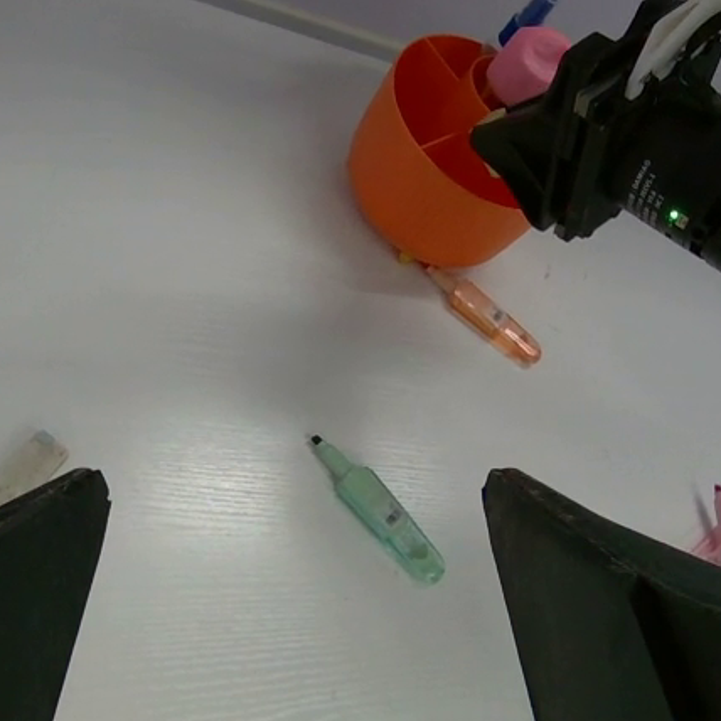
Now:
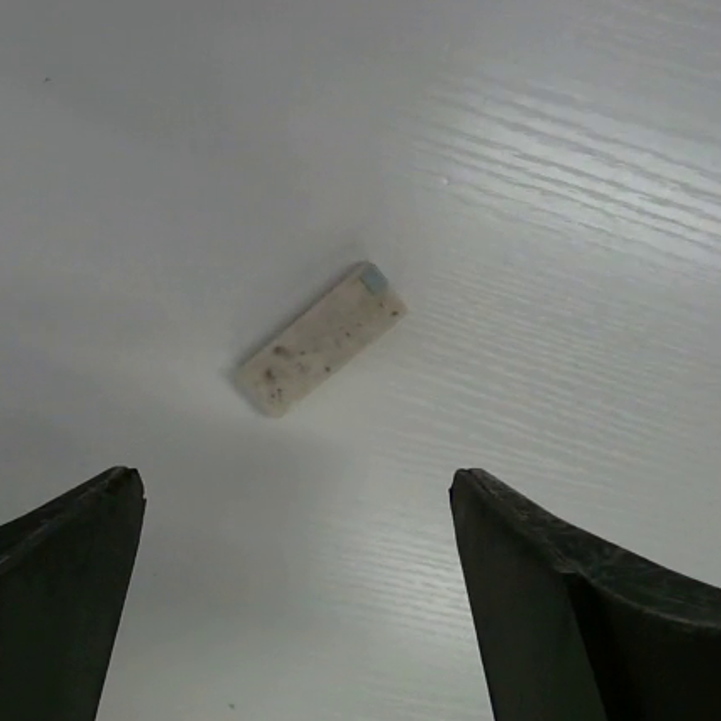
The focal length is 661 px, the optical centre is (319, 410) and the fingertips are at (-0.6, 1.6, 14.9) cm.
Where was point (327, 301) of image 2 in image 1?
[18, 454]
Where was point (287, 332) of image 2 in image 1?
out of view
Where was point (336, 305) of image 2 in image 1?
[24, 455]
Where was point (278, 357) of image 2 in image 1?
out of view
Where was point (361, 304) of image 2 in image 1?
[39, 452]
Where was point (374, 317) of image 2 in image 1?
[49, 457]
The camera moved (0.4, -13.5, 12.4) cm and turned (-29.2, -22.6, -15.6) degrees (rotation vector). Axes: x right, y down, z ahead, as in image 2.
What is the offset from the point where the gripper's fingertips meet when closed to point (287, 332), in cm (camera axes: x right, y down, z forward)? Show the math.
Same point in image 1: out of view, so can't triangulate
Depth: about 20.1 cm
Right of the camera = (x - centre x) * depth / focal length = (287 - 319) * 20.1 / 661 = -1.0 cm
Down from the camera = (y - centre y) * depth / focal length = (332 - 410) * 20.1 / 661 = -2.4 cm
From the fingertips = (right, down, depth) - fingertips = (-1.0, -2.4, 20.1) - (-0.6, 1.6, 14.9) = (-0.4, -4.0, 5.2) cm
Would closing now pinch that exact spot? no
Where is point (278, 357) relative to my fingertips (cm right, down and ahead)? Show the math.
Same point in image 1: out of view, so can't triangulate
Depth: about 20.1 cm
Right of the camera = (x - centre x) * depth / focal length = (278 - 319) * 20.1 / 661 = -1.2 cm
Down from the camera = (y - centre y) * depth / focal length = (357 - 410) * 20.1 / 661 = -1.6 cm
From the fingertips = (right, down, depth) - fingertips = (-1.2, -1.6, 20.1) - (-0.6, 1.6, 14.9) = (-0.6, -3.2, 5.2) cm
Would closing now pinch that exact spot? no
